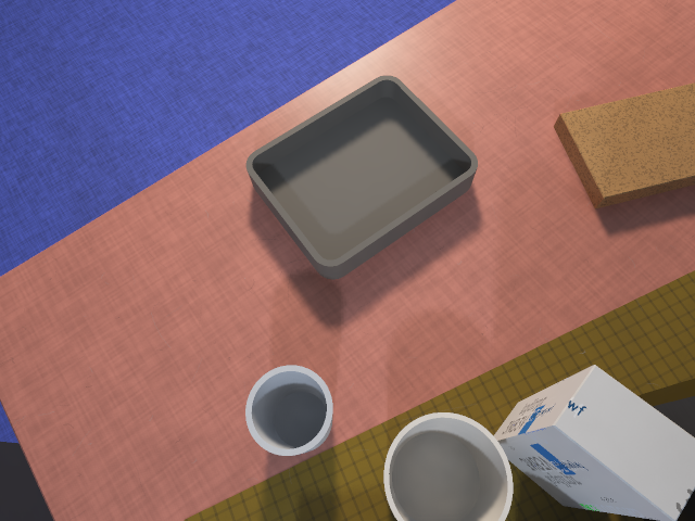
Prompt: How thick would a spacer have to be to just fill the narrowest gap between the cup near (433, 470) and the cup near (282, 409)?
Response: ~42 mm.

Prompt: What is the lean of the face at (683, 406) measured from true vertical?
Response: ~0°.

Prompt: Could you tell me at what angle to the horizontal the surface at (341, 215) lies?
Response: ~0°.

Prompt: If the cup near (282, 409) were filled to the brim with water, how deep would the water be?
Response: ~65 mm.

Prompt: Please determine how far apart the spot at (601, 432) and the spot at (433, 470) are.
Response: ~165 mm.

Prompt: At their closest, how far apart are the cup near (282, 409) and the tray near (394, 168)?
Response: ~96 mm.

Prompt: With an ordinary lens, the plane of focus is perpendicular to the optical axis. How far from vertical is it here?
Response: ~67°.

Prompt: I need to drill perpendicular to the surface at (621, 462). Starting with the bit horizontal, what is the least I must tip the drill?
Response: ~90°.

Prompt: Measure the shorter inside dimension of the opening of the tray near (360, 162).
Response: ~131 mm.

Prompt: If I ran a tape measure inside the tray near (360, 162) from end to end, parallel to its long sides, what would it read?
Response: ~167 mm.

